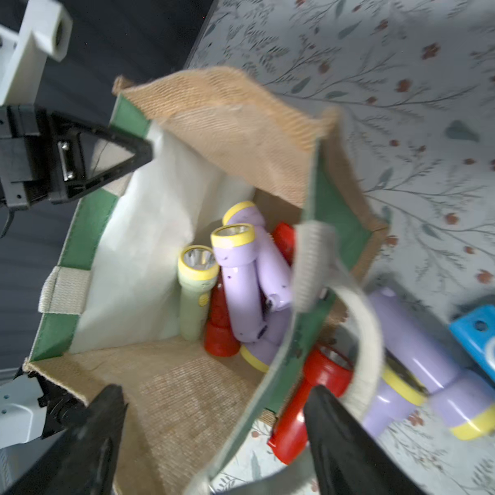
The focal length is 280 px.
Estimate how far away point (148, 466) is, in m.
0.185
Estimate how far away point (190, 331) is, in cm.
35.2
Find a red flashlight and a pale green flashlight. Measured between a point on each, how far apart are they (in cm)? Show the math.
Red flashlight: pixel (219, 330), depth ≈ 33.6 cm
Pale green flashlight: pixel (194, 291), depth ≈ 32.3 cm
Gap in the image plane ≈ 5.4 cm
Depth gap = 33.6 − 32.3 = 1.3 cm
Total distance = √(gap in the image plane² + depth gap²) = √(5.4² + 1.3²) = 5.6 cm
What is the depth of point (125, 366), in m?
0.266
